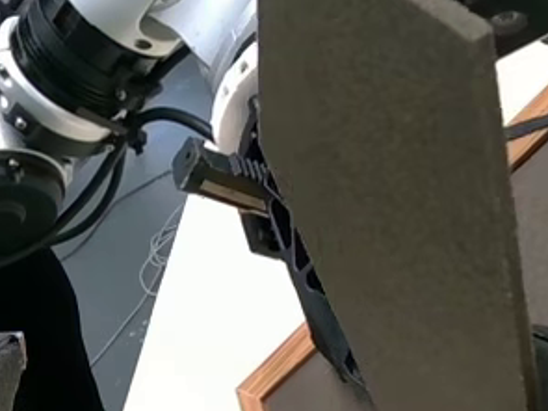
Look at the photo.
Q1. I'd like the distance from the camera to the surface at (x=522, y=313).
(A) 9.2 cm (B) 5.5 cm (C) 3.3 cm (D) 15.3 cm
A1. A

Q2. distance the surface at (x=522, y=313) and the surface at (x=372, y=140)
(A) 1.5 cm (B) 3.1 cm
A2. B

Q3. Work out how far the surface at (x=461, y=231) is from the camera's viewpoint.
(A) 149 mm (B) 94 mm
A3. B

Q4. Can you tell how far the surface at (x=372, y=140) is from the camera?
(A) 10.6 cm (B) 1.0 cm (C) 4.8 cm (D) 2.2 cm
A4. A

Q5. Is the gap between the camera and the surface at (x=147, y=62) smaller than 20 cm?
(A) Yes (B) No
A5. B

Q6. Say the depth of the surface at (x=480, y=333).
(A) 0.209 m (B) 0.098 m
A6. B

